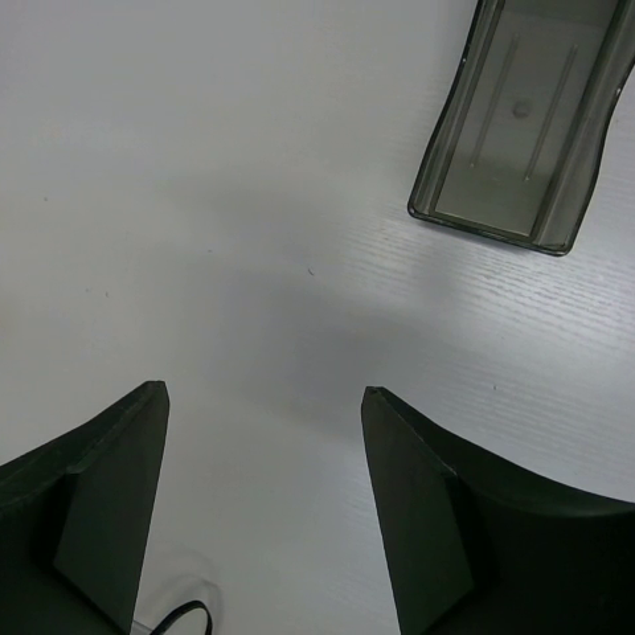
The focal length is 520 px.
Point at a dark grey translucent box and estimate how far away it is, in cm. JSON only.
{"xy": [508, 171], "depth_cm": 30.8}
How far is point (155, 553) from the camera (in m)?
0.41
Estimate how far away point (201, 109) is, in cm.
36.1
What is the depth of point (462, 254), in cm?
32.1
